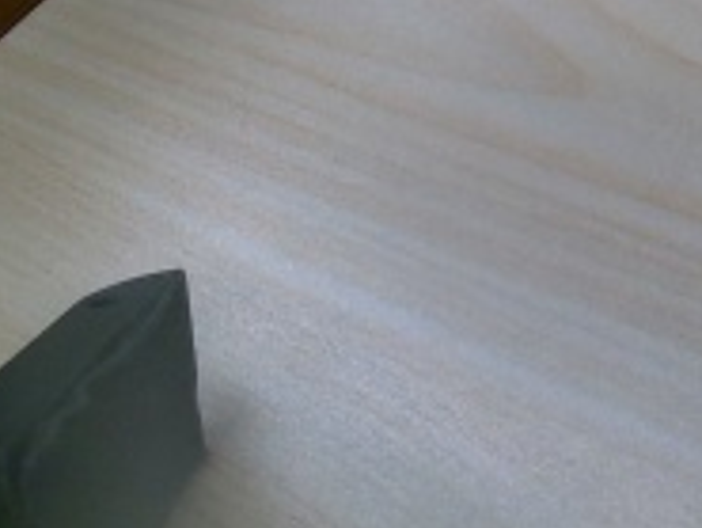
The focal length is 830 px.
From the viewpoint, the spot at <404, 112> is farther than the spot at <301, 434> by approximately 23mm.
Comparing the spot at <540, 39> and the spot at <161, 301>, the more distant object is the spot at <540, 39>.
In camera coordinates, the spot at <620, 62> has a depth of 129mm.
